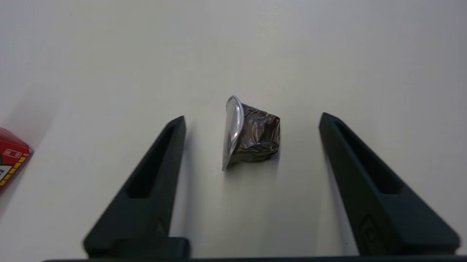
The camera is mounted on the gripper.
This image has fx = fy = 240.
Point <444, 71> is 0.0 centimetres above the table.
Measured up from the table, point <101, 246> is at 6.0 centimetres.
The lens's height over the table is 12.3 centimetres.
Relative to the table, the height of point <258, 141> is 1.9 centimetres.
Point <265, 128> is 1.8 centimetres above the table.
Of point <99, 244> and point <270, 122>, point <270, 122> is lower.
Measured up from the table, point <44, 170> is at 0.0 centimetres.
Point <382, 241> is 4.2 centimetres above the table.
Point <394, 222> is 4.9 centimetres above the table.
